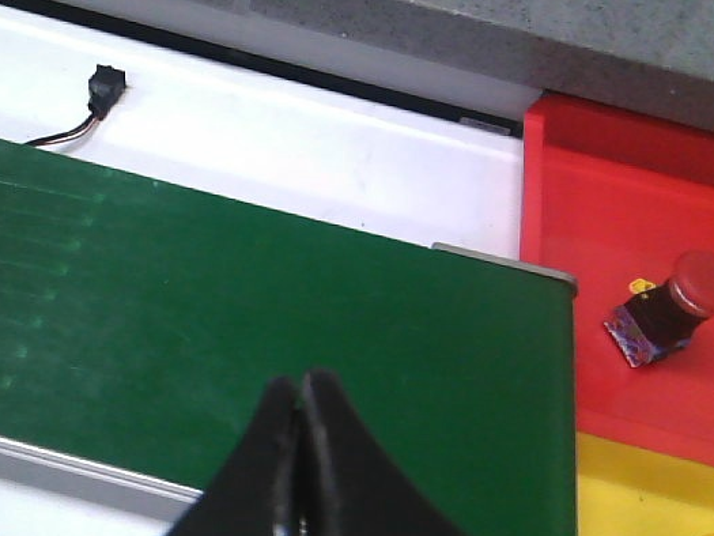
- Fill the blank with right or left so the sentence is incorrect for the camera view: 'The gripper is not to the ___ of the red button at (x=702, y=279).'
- Left
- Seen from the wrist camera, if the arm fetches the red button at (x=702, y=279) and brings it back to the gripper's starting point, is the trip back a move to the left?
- Yes
